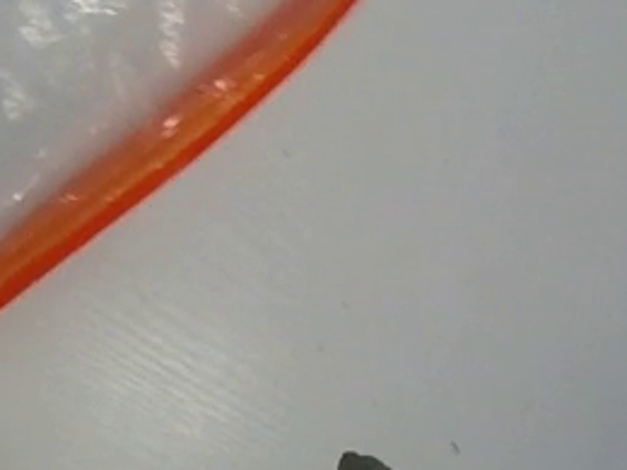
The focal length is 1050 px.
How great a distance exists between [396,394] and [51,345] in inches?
5.94

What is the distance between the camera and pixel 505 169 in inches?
16.76

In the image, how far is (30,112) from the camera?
27.9 cm

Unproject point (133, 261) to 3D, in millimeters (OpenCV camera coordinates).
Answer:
(-54, 8, 308)

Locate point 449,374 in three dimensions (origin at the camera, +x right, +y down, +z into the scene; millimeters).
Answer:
(51, 55, 417)

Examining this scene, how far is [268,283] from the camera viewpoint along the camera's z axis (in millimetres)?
346

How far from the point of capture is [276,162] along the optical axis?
343 millimetres

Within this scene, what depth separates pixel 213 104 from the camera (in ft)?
1.009

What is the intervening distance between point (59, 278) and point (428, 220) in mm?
156

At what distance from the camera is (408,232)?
1.284 ft

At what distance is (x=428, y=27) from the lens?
0.386m

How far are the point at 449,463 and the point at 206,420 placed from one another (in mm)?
130

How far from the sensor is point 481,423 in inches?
17.07

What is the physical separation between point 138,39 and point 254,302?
0.093 metres

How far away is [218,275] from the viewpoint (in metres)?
0.331

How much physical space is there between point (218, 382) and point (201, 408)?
10 mm

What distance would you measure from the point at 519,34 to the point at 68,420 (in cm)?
23.1

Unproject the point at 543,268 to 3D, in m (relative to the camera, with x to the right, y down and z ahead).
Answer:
(0.092, 0.015, 0.450)
